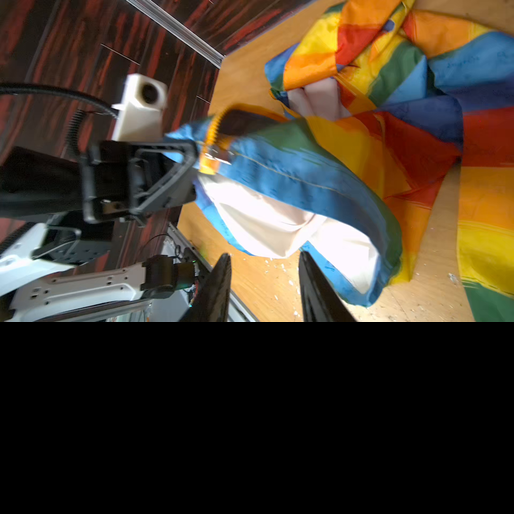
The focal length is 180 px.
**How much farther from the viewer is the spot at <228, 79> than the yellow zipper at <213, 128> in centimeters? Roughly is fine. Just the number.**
56

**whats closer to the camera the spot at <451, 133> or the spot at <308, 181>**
spot at <308, 181>

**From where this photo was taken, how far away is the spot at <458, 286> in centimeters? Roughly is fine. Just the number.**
19

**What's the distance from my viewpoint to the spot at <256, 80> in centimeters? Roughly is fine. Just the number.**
57

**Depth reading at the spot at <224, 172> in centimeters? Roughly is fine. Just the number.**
15

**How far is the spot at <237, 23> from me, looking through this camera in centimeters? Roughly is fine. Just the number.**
64

